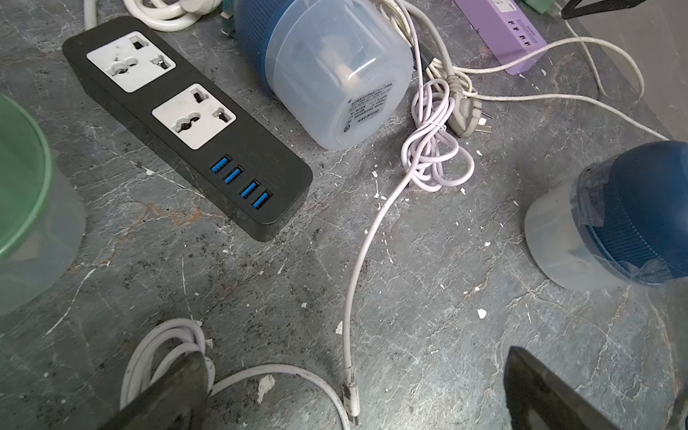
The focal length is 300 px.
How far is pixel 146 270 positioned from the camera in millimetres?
175

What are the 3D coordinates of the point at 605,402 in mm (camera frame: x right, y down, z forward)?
(204, 136, 231)

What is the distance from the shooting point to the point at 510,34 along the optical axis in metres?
0.332

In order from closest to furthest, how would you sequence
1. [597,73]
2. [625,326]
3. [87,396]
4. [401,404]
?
[87,396] < [401,404] < [625,326] < [597,73]

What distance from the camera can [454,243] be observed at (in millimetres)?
241

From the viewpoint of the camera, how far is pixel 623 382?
242 millimetres

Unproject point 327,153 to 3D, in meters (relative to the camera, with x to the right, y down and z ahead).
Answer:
(-0.012, -0.046, 0.236)

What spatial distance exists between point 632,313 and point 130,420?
379 mm

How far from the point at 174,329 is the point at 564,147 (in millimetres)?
400

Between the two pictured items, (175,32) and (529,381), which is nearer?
(529,381)

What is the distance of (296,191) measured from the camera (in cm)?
18.5

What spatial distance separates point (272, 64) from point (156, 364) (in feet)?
0.536

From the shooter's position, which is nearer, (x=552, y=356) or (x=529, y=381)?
(x=529, y=381)

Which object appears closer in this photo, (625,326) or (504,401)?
(504,401)

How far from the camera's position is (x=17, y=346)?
15.1cm

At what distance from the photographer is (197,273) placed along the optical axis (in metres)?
0.182

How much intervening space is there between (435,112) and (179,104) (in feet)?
0.623

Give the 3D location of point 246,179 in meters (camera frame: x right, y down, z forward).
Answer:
(-0.057, -0.020, 0.179)

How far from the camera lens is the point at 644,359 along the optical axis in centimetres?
25.7

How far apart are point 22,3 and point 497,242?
0.386 meters

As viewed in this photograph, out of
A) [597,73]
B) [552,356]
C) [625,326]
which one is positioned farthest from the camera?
[597,73]

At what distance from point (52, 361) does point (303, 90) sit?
0.179m

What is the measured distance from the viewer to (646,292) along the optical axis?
0.288 metres
